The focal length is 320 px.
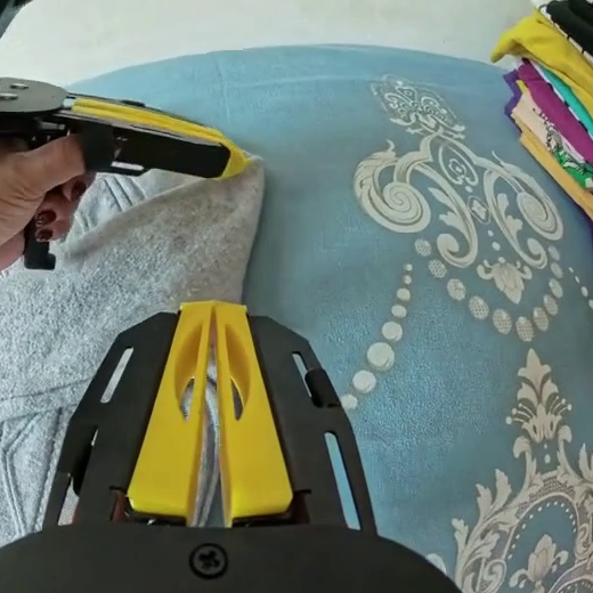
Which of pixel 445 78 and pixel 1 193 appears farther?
pixel 445 78

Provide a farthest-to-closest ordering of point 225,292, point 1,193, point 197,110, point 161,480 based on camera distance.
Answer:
point 197,110, point 225,292, point 1,193, point 161,480

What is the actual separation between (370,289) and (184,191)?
0.158m

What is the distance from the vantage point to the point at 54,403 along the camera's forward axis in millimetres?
166

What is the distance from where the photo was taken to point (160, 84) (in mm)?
332

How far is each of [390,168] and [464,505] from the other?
26.0cm

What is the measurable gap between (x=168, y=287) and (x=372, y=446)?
0.538 feet

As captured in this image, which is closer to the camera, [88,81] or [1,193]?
[1,193]

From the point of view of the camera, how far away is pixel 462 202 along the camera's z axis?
0.266 meters

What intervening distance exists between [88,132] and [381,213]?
0.692 ft

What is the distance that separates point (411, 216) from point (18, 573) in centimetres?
28.7

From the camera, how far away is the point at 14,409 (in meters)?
0.159

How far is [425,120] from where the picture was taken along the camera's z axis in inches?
12.48

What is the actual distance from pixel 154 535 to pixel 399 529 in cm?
17.2

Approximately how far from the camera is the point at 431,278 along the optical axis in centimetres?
23.0

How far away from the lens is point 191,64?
355 mm

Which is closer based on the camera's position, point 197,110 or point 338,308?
point 338,308

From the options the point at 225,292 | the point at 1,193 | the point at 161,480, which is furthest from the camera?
the point at 225,292

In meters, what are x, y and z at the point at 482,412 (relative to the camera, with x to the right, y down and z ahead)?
(0.126, 0.071, 0.190)

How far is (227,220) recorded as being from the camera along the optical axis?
0.227 meters

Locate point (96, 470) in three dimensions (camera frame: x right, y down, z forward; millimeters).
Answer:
(-40, 38, 52)

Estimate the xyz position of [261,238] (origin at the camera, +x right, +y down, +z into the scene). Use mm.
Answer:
(-25, -43, 237)

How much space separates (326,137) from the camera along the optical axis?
0.290 m
